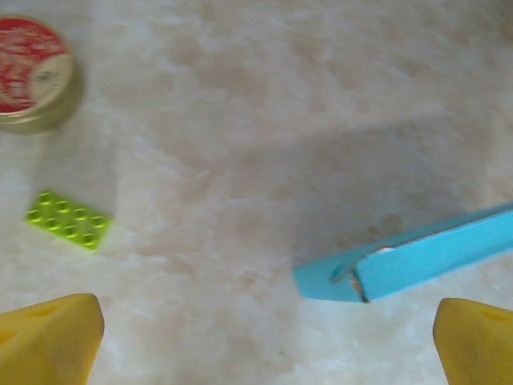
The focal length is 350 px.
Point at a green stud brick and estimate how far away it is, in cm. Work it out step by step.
Position in the image: (67, 220)
Edges: (33, 203), (104, 235)
Size in pixels = √((104 - 33)² + (235 - 203)²) = 78 px
Real size ≈ 6.4 cm
Depth = focal length × real size / size in pixels = 350 × 6.4 / 78 = 28.7 cm
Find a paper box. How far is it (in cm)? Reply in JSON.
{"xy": [431, 251], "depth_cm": 20.2}
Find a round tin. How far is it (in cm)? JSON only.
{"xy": [27, 75], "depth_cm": 29.0}
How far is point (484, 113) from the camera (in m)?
0.410
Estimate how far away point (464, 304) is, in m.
0.084
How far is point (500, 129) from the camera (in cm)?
40.8
